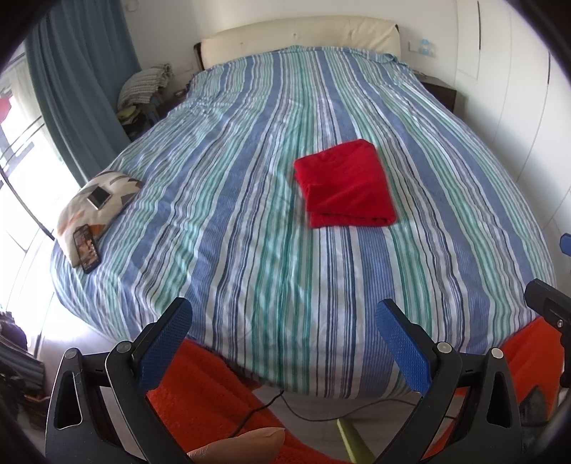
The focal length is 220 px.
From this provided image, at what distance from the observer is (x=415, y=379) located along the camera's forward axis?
60mm

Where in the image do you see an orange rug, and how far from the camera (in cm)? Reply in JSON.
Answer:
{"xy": [199, 386], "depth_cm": 21.4}

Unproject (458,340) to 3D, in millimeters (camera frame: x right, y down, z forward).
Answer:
(300, 176, 252)

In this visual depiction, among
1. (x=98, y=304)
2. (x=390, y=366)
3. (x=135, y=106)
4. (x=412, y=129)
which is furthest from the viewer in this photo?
(x=135, y=106)

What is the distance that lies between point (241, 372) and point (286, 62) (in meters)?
1.67

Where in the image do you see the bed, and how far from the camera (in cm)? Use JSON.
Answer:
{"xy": [249, 250], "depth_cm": 41.2}

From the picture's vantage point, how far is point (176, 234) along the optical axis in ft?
1.55

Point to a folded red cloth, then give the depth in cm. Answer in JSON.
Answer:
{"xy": [345, 185], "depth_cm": 43.0}

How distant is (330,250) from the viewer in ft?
1.26

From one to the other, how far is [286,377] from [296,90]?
1.26 m

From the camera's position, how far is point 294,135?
25.79 inches

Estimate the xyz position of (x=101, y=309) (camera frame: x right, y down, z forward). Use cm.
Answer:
(-45.7, 18.3, 39.7)

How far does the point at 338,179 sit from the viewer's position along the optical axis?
1.474 feet

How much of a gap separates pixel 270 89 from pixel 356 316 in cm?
127.4

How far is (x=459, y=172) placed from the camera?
45.2cm

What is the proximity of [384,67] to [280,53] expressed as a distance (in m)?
0.75

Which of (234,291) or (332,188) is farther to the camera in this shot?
(332,188)

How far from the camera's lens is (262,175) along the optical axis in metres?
0.55

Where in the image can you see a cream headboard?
(303, 38)

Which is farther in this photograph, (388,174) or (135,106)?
(135,106)

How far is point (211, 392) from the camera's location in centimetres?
21.4

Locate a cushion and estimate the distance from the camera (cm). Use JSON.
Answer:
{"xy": [113, 215], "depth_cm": 55.4}
